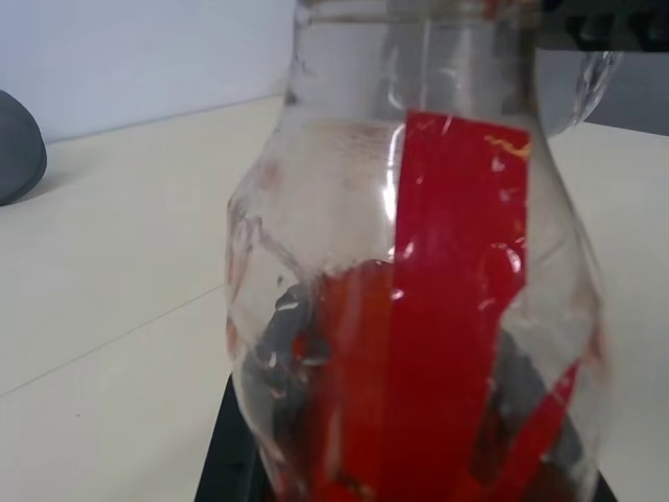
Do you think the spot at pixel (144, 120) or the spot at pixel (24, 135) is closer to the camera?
spot at pixel (24, 135)
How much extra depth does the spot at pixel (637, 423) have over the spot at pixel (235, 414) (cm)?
12.0
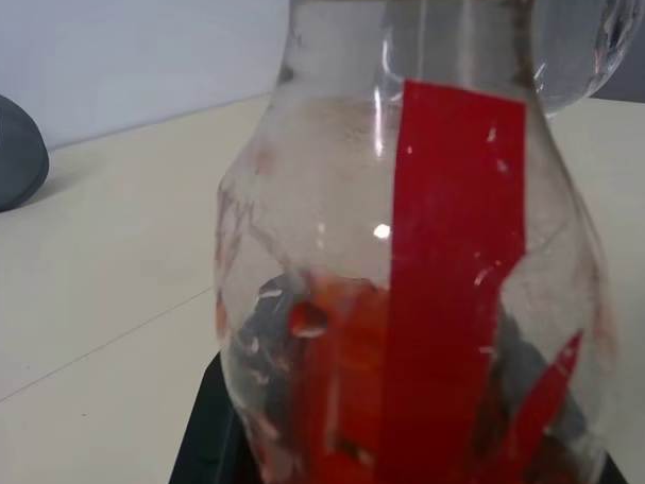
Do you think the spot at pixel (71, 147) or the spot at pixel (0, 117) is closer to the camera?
spot at pixel (0, 117)
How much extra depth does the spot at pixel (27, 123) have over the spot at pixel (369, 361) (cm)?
24.2
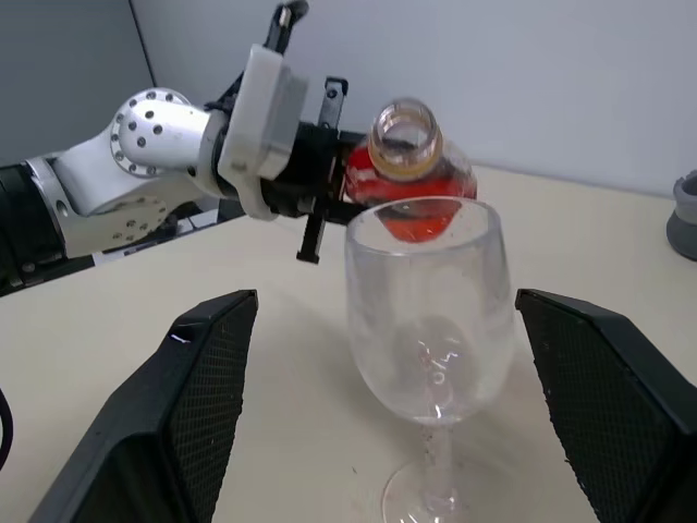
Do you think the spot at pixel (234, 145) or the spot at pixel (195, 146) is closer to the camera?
spot at pixel (234, 145)
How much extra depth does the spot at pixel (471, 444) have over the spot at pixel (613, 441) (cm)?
21.3
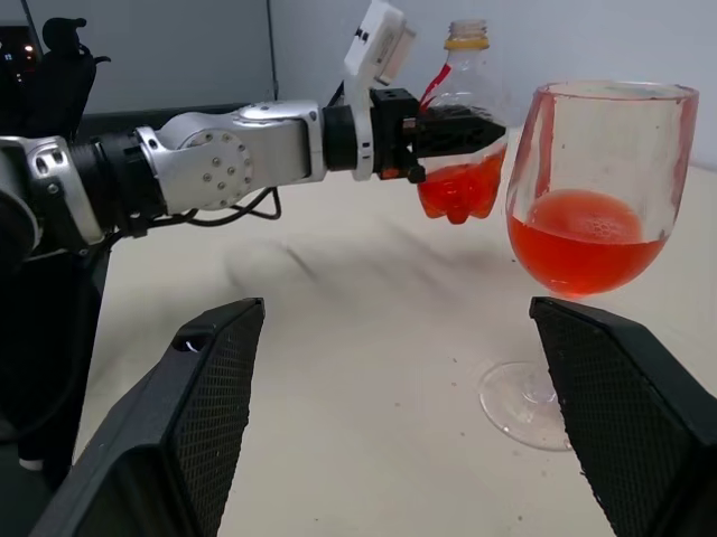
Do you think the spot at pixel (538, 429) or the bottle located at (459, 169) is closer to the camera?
spot at pixel (538, 429)
